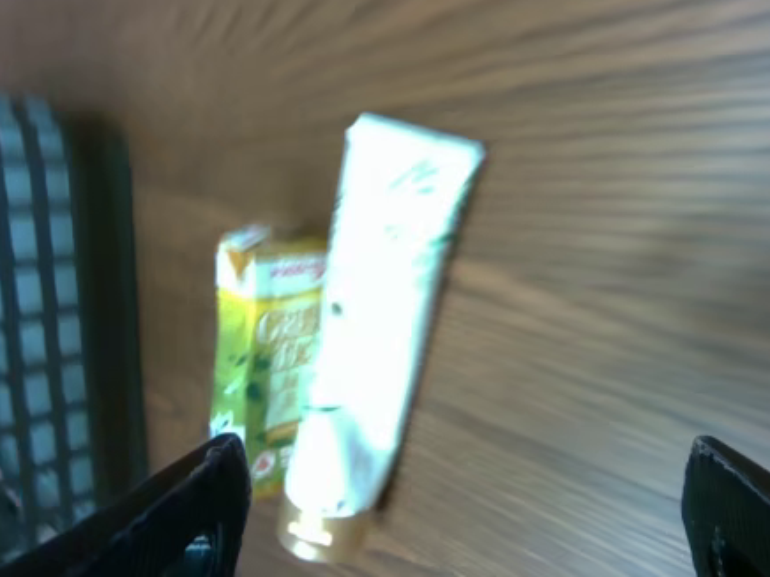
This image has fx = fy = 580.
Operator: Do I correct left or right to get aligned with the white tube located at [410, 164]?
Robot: left
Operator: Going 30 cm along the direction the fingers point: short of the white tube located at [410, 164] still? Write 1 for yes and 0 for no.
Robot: 0
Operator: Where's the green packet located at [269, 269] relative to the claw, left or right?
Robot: left
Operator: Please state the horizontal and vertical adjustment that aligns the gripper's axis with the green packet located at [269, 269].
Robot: 3.7 in to the left, then 1.9 in down
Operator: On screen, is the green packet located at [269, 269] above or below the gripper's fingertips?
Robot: above
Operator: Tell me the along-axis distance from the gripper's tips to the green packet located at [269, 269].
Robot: about 6.9 in
